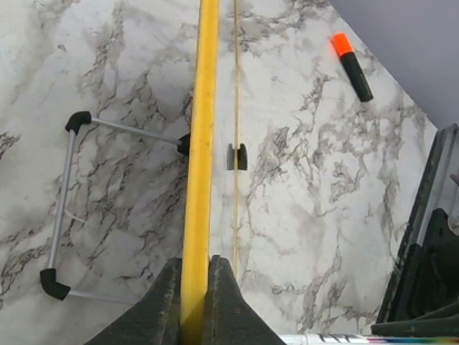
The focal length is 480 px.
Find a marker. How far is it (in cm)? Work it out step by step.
Position in the image: (342, 46)
Opposite edges: (337, 33), (367, 100)
Apparent size = sqrt((367 - 337)**2 + (100 - 33)**2) = 73 px
True size ~ 10.8 cm
Depth = focal length * true size / apparent size = 480 * 10.8 / 73 = 71.0 cm
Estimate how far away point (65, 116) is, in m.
0.396
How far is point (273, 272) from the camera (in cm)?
46.3
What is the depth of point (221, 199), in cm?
46.1
